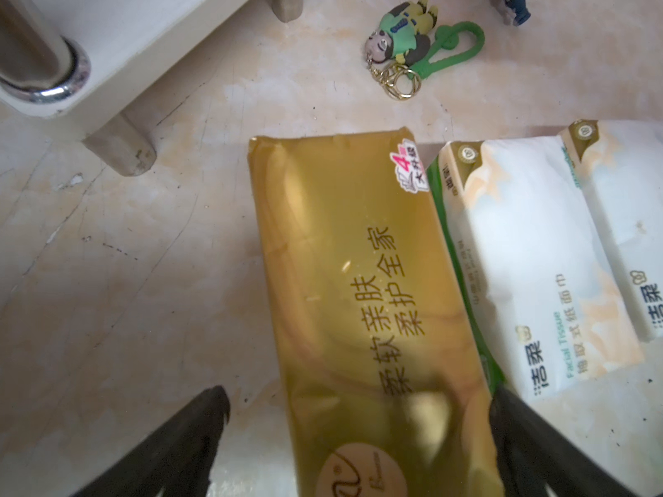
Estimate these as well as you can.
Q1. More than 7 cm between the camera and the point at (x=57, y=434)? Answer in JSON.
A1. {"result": true}

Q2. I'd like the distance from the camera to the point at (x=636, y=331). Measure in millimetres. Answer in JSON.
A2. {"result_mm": 149}

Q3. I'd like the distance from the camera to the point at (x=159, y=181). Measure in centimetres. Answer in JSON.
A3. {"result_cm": 18.1}

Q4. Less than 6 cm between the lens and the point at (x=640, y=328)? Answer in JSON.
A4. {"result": false}

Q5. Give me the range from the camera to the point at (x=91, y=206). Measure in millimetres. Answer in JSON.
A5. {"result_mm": 173}

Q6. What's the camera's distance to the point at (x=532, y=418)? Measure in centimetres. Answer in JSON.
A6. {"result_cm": 7.0}

